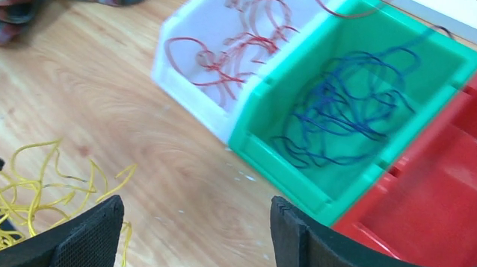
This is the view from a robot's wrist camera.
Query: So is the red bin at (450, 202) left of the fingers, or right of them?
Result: right
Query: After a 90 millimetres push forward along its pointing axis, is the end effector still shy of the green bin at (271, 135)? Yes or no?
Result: yes
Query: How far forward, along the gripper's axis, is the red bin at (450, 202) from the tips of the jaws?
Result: around 7.9 centimetres
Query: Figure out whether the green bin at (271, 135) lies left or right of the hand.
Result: right
